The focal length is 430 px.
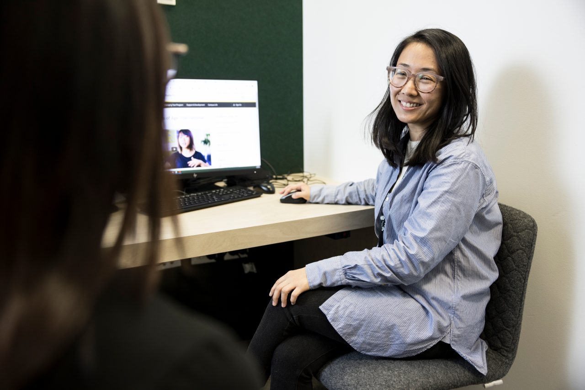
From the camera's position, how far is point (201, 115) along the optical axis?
5.21ft

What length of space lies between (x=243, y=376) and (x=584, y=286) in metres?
1.04

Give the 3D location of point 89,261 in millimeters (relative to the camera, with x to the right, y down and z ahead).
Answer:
(-145, 48, 307)

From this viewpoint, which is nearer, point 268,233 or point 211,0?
point 268,233

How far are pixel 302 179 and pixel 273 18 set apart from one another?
0.73 metres

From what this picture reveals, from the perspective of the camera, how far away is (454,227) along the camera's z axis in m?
0.96

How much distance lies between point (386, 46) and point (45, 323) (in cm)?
147

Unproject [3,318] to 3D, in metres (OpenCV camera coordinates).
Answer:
(-0.18, 0.08, 0.27)

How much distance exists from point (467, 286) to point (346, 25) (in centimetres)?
117

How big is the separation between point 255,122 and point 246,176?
23 cm

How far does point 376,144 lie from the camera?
1.33 metres

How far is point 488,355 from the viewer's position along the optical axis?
1.03m

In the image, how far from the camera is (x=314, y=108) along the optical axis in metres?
2.02

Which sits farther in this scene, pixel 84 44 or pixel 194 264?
pixel 194 264

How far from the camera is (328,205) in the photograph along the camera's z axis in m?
1.49

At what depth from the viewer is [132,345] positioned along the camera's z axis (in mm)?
301

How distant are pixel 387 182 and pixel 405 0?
64cm

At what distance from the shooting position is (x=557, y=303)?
1.11 m

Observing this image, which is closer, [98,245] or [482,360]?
[98,245]

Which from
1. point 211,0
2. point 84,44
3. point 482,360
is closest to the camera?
point 84,44

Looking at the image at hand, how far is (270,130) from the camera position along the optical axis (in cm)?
203

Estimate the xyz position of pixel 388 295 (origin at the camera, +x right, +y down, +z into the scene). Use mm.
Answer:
(231, 242, 1042)

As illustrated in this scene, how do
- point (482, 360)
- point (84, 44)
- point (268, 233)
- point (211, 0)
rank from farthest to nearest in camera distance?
point (211, 0) > point (268, 233) > point (482, 360) > point (84, 44)
